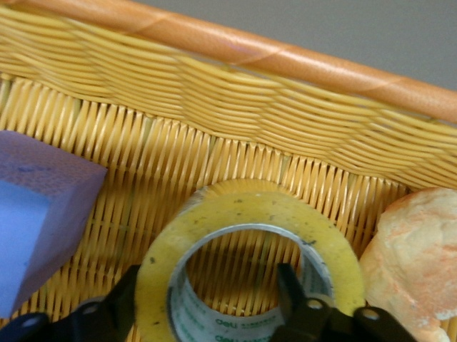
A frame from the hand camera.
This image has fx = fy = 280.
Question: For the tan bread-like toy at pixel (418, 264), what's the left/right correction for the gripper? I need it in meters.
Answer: Right 0.103 meters

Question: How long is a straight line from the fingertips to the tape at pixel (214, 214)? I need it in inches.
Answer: 2.5 inches

